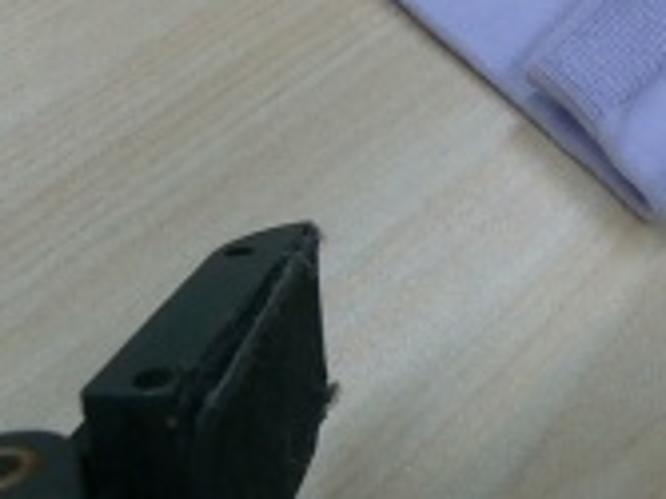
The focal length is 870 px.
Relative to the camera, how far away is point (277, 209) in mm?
142

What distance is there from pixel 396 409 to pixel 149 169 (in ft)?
0.18

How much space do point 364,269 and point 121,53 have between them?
5.9 centimetres

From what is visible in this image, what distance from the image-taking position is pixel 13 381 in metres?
0.13

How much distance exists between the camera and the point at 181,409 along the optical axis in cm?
6.8

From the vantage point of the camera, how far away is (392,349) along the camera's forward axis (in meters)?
0.13

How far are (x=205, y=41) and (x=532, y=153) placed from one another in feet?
0.20

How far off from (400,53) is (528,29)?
0.02m

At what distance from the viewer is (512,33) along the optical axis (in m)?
0.15

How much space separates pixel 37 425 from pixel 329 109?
64mm

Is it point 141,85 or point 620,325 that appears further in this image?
point 141,85

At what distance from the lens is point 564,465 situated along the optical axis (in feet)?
0.39

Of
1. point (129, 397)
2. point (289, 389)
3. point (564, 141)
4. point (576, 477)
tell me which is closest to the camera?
point (129, 397)

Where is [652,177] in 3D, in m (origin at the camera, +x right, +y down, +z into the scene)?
(0.049, -0.011, 0.128)

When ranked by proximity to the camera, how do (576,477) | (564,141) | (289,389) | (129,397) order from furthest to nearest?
(564,141)
(576,477)
(289,389)
(129,397)

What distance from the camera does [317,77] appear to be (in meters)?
0.15

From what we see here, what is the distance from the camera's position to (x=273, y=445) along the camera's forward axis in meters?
0.09

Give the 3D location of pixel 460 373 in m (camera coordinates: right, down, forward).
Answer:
(0.019, 0.018, 0.127)

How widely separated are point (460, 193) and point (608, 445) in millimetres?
46

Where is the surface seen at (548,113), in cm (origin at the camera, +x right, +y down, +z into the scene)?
(3.7, -2.3, 14.4)

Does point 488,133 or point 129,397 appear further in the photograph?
point 488,133

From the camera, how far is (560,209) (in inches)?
5.42
